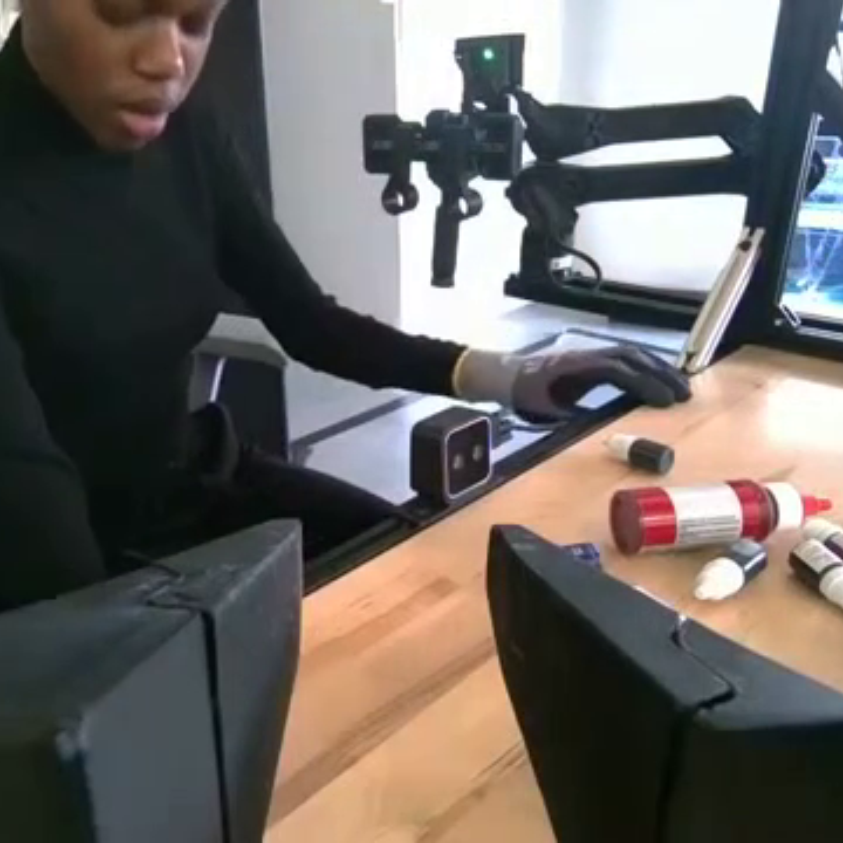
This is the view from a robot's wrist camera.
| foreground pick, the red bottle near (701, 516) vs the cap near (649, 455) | The red bottle |
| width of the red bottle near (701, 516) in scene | 3.1 cm |
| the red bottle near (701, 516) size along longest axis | 12.4 cm |
